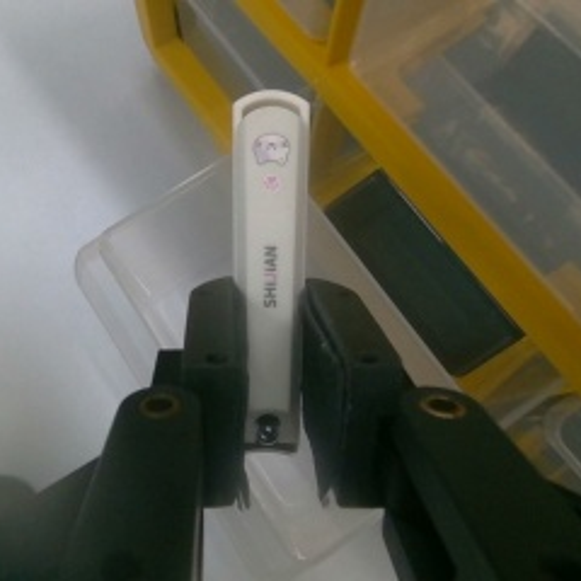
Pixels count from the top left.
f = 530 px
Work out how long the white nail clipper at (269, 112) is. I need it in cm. It measures roughly 5.9 centimetres.
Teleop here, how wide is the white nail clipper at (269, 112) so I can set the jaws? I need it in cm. Best guess: 1.1 centimetres.
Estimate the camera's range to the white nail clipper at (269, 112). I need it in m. It's 0.084 metres away.
